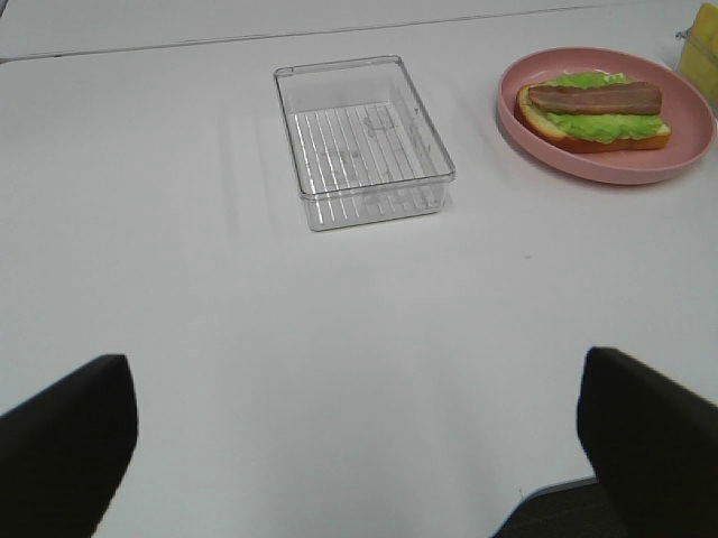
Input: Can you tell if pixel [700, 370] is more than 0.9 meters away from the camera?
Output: no
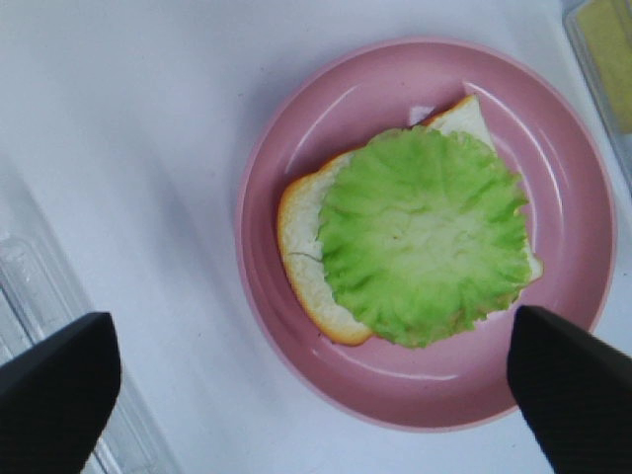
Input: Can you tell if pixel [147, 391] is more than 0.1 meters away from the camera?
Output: yes
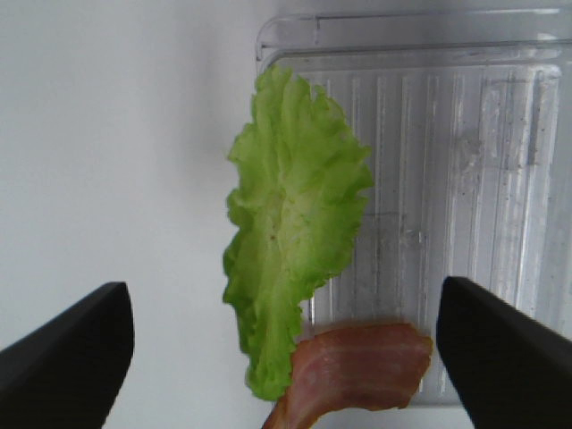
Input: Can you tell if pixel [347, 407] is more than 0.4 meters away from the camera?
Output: no
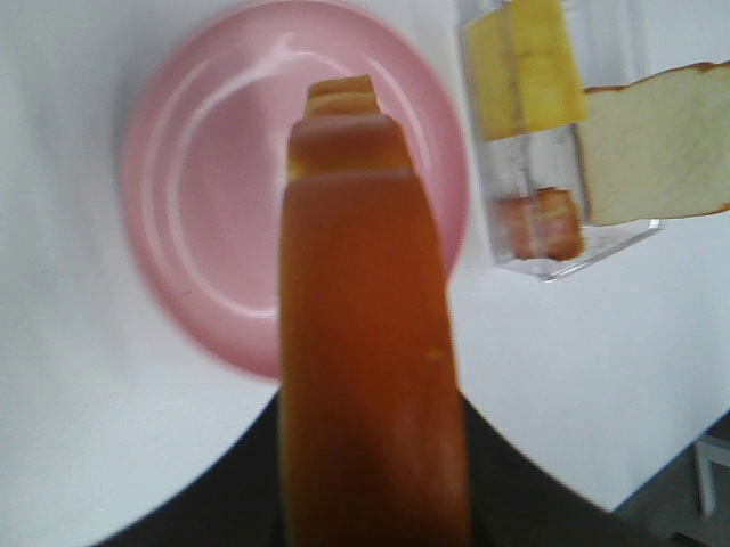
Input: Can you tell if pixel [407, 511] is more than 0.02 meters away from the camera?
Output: yes
